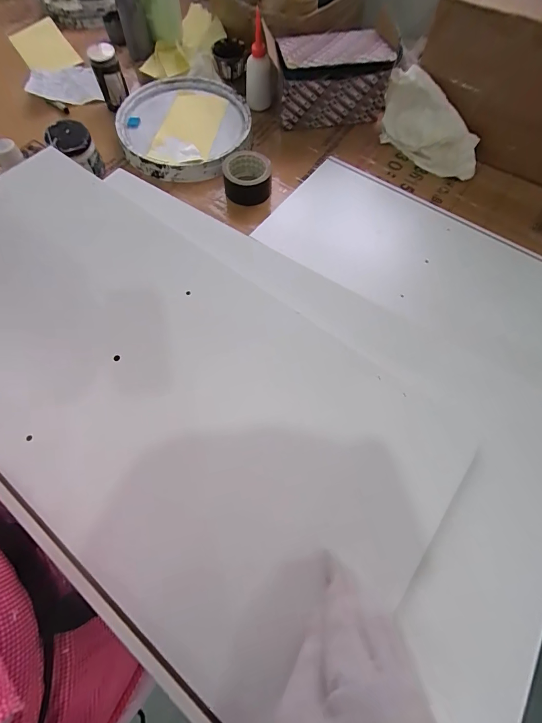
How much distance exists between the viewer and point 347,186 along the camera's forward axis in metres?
0.638

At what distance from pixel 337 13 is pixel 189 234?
2.564 feet

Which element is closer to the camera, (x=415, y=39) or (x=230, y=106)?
(x=230, y=106)

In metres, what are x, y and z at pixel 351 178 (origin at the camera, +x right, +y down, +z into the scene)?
(0.162, -0.370, 0.651)

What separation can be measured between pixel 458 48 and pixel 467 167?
0.199m

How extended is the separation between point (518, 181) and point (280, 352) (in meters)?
0.742

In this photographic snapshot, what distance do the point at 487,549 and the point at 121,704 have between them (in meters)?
0.380

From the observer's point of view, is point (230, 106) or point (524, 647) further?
point (230, 106)

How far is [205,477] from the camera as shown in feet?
0.880

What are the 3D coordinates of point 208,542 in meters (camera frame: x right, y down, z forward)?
(-0.049, 0.142, 0.252)

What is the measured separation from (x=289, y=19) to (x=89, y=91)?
1.523ft

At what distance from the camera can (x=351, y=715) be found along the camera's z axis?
0.152 metres

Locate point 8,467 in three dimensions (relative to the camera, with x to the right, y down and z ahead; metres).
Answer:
(-0.214, 0.087, 0.262)

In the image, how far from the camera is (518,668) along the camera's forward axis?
0.228 m

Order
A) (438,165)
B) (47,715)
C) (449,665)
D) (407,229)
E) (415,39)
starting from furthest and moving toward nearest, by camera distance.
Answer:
(415,39) → (438,165) → (407,229) → (47,715) → (449,665)

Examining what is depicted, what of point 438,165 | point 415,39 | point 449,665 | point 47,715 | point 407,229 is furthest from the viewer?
point 415,39

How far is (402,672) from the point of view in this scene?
16.8 cm

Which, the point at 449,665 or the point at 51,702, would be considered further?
the point at 51,702

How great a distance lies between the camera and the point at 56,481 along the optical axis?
0.845ft

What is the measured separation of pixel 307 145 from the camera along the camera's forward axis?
2.396 feet

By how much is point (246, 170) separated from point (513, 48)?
1.635 ft

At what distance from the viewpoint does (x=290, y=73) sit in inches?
24.25

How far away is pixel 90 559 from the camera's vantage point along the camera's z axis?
0.774 ft
